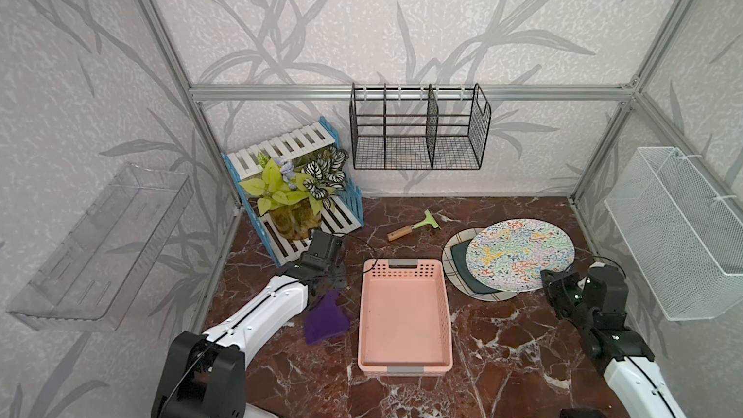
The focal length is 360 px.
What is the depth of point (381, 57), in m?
0.912
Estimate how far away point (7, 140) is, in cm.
53.2
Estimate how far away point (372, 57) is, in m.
0.911
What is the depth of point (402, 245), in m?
1.094
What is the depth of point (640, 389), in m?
0.502
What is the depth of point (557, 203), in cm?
121.5
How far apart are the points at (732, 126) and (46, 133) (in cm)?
125.7
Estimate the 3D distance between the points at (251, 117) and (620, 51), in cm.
100.1
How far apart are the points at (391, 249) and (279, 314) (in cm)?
57.2
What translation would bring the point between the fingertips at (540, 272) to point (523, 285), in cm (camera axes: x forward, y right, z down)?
-1.5, -4.3, 2.7
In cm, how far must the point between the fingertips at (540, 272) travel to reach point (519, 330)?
19.5
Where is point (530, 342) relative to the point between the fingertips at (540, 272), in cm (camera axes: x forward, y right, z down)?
8.8, 1.2, 19.0
